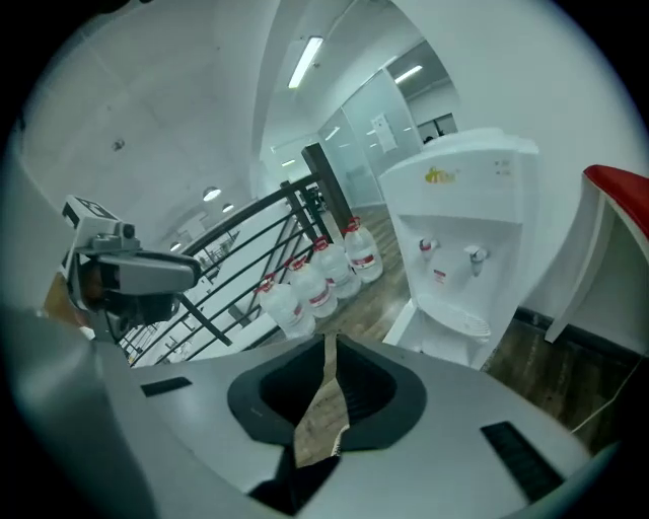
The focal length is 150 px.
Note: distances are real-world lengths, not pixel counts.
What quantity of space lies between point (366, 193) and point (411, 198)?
3783mm

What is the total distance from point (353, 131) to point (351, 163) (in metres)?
0.781

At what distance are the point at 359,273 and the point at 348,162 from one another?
10.783 feet

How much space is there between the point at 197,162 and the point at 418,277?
489.4 centimetres

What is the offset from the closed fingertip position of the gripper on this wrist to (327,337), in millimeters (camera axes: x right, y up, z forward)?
(8, -495, 929)

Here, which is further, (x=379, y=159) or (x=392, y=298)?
(x=379, y=159)

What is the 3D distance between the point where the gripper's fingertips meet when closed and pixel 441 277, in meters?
0.389

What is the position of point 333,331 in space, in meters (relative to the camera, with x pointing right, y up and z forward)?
(0.045, -0.516, 1.052)

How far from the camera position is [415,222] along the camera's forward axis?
30.3cm

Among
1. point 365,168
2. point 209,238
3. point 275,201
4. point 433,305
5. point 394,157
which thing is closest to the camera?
point 433,305

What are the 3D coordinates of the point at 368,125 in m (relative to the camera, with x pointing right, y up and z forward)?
(0.808, 2.637, 2.343)

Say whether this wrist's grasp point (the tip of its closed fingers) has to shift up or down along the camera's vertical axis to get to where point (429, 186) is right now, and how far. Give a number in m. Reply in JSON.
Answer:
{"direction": "up", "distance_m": 0.180}

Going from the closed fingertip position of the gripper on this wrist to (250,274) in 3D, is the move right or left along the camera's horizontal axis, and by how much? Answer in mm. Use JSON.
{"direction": "left", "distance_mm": 799}

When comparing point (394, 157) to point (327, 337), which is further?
point (394, 157)

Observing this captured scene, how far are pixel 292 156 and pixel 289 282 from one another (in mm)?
3660

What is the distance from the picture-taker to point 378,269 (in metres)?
1.286

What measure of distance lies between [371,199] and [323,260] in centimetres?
309.9

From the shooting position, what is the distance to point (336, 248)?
1182mm

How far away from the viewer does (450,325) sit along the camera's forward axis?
323 mm

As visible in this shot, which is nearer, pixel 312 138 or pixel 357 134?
pixel 357 134

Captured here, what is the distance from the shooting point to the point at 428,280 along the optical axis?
39.5cm

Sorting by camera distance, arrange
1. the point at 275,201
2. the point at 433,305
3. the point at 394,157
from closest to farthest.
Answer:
1. the point at 433,305
2. the point at 275,201
3. the point at 394,157

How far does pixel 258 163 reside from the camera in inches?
121.59

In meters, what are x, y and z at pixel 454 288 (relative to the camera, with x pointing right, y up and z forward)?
(0.326, -0.070, 0.322)

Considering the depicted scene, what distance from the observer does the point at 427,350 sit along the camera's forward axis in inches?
24.04

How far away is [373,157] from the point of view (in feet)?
9.151

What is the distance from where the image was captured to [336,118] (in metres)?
2.713
